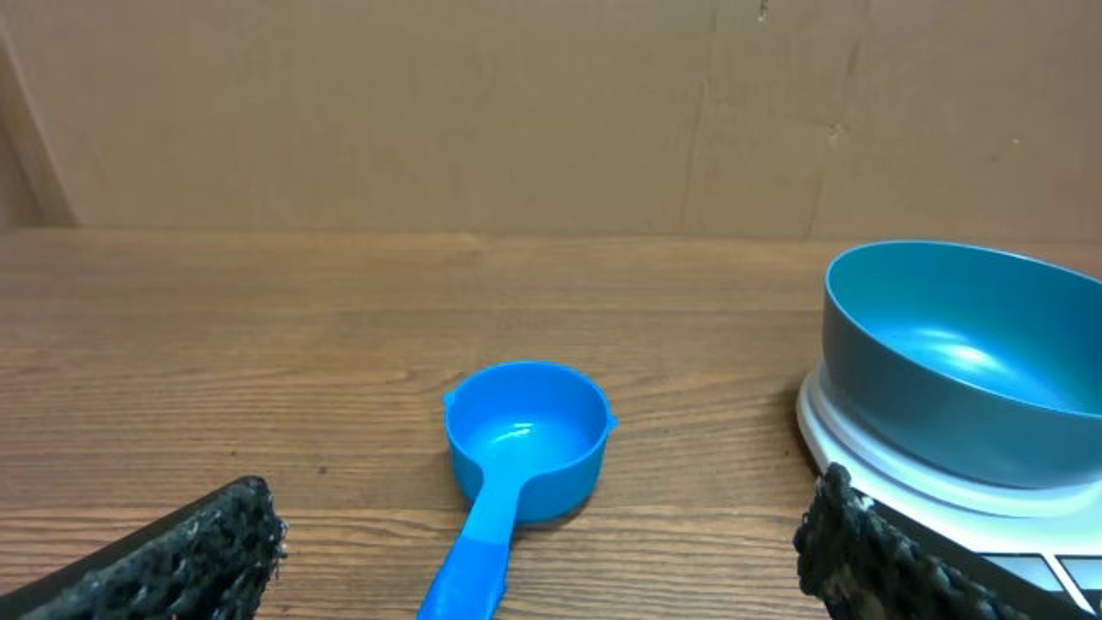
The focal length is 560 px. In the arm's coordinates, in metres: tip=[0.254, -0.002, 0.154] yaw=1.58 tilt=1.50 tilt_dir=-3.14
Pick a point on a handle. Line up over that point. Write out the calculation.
Handle: pixel (465, 595)
Going straight down, the gripper lands: below the image
Error right in the image ≈ -0.026 m
Error up in the image ≈ 0.059 m
Image right, in the arm's axes = (cos(yaw), sin(yaw)) = (cos(1.58), sin(1.58)) = (-0.009, 1.000)
Image up, in the arm's axes = (-sin(yaw), cos(yaw)) = (-1.000, -0.009)
Move = error right × image right + error up × image up = -0.026 × (-0.009, 1.000) + 0.059 × (-1.000, -0.009) = (-0.059, -0.027) m
New position = tip + move = (0.254, -0.002) + (-0.059, -0.027) = (0.195, -0.029) m
Distance to move = √((-0.059)² + (-0.027)²) = 0.065 m
Lined up before the move (within 0.02 m)? 0.065 ≥ 0.02, so no
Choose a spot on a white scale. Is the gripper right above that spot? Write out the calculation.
White scale: pixel (1030, 527)
Going straight down, the gripper lands: below the image
Error right in the image ≈ 0.235 m
Error up in the image ≈ 0.113 m
Image right, in the arm's axes = (cos(yaw), sin(yaw)) = (cos(1.58), sin(1.58)) = (-0.009, 1.000)
Image up, in the arm's axes = (-sin(yaw), cos(yaw)) = (-1.000, -0.009)
Move = error right × image right + error up × image up = 0.235 × (-0.009, 1.000) + 0.113 × (-1.000, -0.009) = (-0.115, 0.234) m
New position = tip + move = (0.254, -0.002) + (-0.115, 0.234) = (0.139, 0.232) m
Distance to move = √((-0.115)² + 0.234²) = 0.261 m
Lined up (within 0.02 m)? 0.261 ≥ 0.02, so no
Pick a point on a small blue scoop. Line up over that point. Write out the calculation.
Small blue scoop: pixel (529, 421)
Going straight down, the gripper lands: below the image
Error right in the image ≈ -0.008 m
Error up in the image ≈ 0.190 m
Image right, in the arm's axes = (cos(yaw), sin(yaw)) = (cos(1.58), sin(1.58)) = (-0.009, 1.000)
Image up, in the arm's axes = (-sin(yaw), cos(yaw)) = (-1.000, -0.009)
Move = error right × image right + error up × image up = -0.008 × (-0.009, 1.000) + 0.190 × (-1.000, -0.009) = (-0.190, -0.010) m
New position = tip + move = (0.254, -0.002) + (-0.190, -0.010) = (0.064, -0.012) m
Distance to move = √((-0.190)² + (-0.010)²) = 0.190 m
Lined up before the move (within 0.02 m)? 0.190 ≥ 0.02, so no
